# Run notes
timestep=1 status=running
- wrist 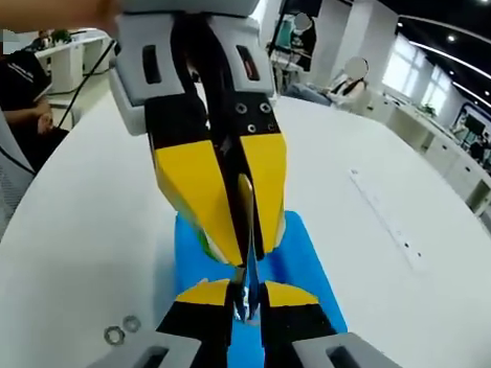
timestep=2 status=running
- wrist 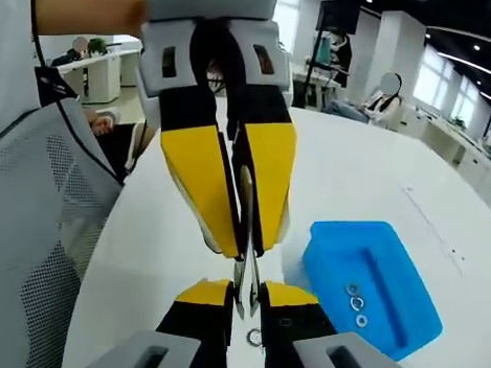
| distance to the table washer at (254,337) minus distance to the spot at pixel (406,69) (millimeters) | -2809 |
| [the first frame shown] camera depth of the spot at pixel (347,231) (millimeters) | 293 |
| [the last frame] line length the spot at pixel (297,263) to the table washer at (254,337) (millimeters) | 104 |
